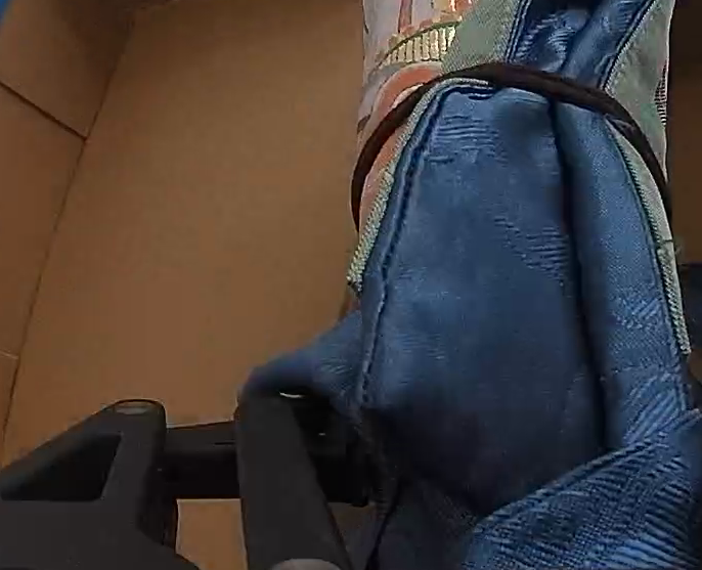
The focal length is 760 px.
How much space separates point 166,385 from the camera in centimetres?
27.7

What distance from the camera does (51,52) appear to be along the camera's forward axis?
0.34 metres

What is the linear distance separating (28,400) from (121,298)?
7.7 cm

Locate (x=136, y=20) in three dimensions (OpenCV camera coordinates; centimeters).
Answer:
(-11.3, -12.7, 36.2)

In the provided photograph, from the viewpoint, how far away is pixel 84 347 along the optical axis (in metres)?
0.32

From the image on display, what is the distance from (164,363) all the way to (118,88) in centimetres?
14.9

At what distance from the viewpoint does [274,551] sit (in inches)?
2.84

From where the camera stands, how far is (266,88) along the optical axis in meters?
0.28

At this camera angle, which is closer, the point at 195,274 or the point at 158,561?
the point at 158,561

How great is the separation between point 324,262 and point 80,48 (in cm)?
19.6

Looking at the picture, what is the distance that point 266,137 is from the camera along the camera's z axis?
27.7 centimetres

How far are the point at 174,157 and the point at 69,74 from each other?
9.0 cm

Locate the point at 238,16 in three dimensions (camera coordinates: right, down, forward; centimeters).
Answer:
(-5.1, -11.1, 31.0)

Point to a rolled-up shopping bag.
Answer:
(521,154)

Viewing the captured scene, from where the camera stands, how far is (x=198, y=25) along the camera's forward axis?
328 mm

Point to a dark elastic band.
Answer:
[530,80]

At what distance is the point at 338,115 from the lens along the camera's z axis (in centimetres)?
25.7
